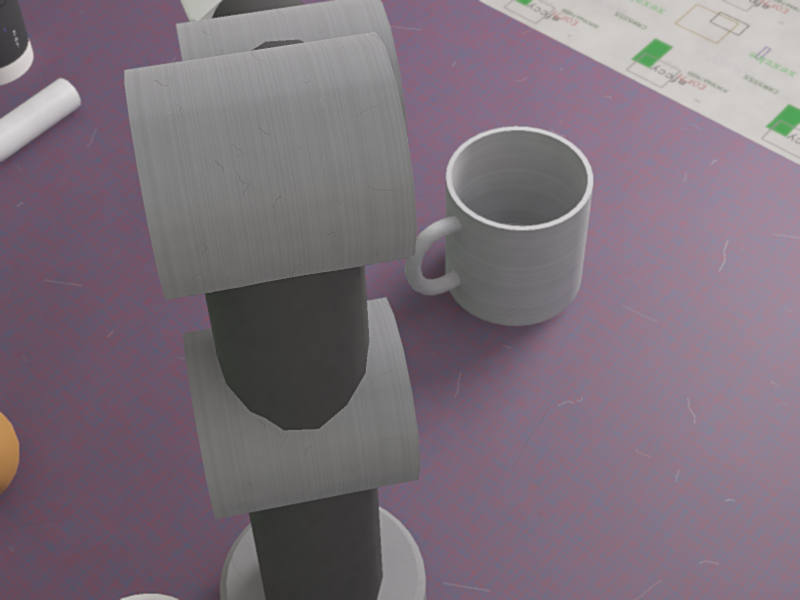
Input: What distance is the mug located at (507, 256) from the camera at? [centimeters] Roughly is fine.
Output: 84 centimetres
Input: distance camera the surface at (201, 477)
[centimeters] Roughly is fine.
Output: 82 centimetres
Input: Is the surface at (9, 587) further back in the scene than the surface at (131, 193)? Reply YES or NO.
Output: NO
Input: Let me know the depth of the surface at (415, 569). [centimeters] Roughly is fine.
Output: 74 centimetres
